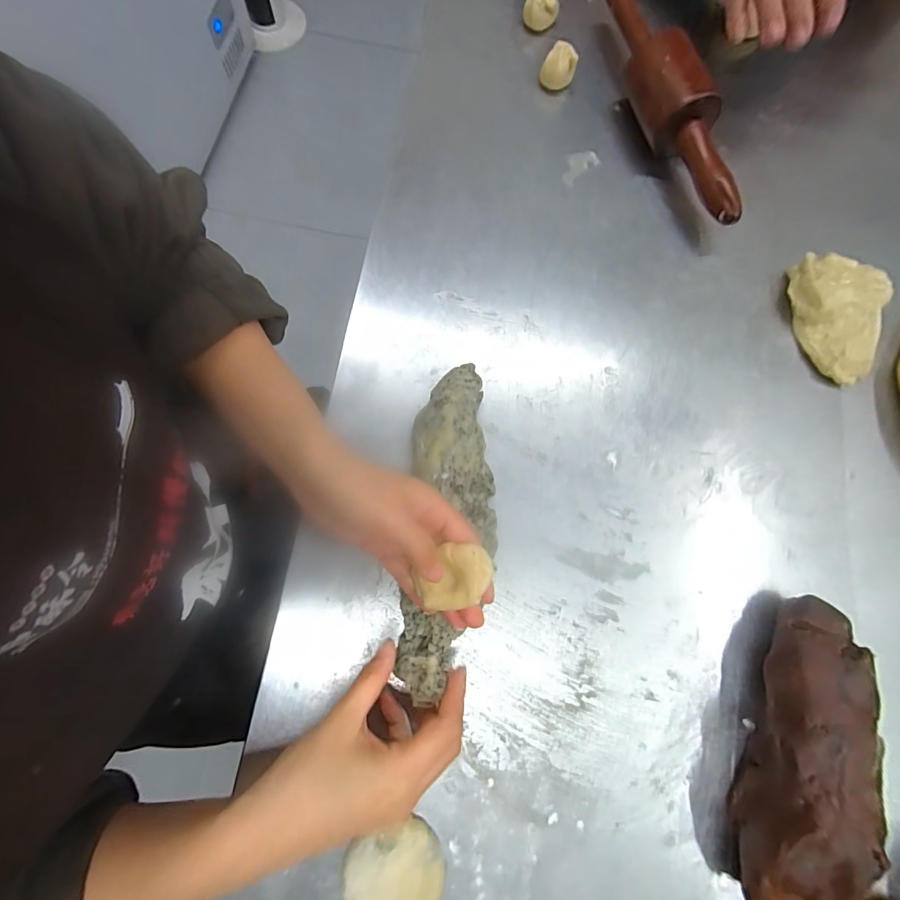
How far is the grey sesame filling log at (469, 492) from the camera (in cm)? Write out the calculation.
Opposite edges: (465, 363), (437, 703)
Real size: about 25.6 cm
Size in pixels = sqrt((465 - 437)^2 + (703 - 363)^2) = 341 px
Focal length: about 440 px
Distance = focal length * real size / size in pixels = 440 * 25.6 / 341 = 33.0 cm
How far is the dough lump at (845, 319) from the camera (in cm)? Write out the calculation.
Opposite edges: (839, 255), (840, 386)
Real size: about 11.5 cm
Size in pixels = sqrt((840 - 839)^2 + (386 - 255)^2) = 131 px
Distance = focal length * real size / size in pixels = 440 * 11.5 / 131 = 38.6 cm
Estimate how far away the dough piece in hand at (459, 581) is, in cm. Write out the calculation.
Opposite edges: (415, 578), (492, 578)
Real size: about 5.0 cm
Size in pixels = 492 - 415 = 77 px
Distance = focal length * real size / size in pixels = 440 * 5.0 / 77 = 28.6 cm
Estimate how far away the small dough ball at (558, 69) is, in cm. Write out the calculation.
Opposite edges: (570, 43), (547, 92)
Real size: about 5.6 cm
Size in pixels = sqrt((570 - 547)^2 + (92 - 43)^2) = 54 px
Distance = focal length * real size / size in pixels = 440 * 5.6 / 54 = 45.6 cm
